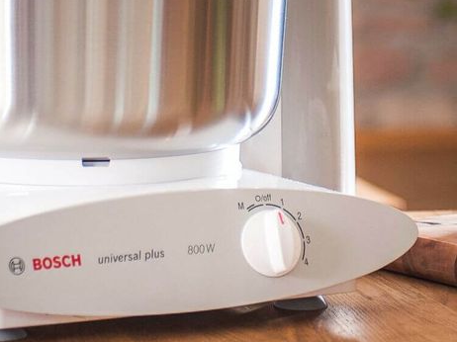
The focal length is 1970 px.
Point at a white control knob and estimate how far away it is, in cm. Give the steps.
Location: (271, 242)
Edge pixels: (263, 210), (279, 276)
Size in the image = √((279 - 263)² + (276 - 210)²) = 68 px
Physical size ≈ 4.0 cm
Depth = focal length × physical size / size in the image = 1970 × 4.0 / 68 = 115.9 cm
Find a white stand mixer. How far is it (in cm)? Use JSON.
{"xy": [120, 209], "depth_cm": 110.9}
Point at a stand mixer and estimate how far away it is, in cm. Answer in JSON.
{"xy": [100, 91], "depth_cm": 110.6}
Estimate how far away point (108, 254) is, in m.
1.107
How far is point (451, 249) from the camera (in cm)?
123.3
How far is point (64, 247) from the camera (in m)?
1.099
